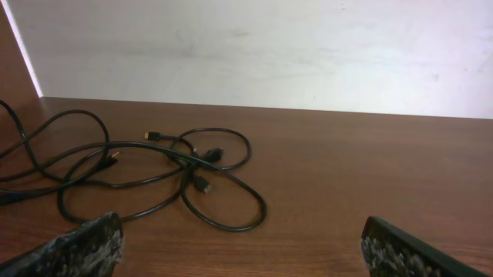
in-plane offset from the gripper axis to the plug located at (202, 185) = left by 6.3 cm and down by 14.6 cm
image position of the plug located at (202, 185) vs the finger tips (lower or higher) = higher
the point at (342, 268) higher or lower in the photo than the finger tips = lower
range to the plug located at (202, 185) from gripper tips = 27.2 cm
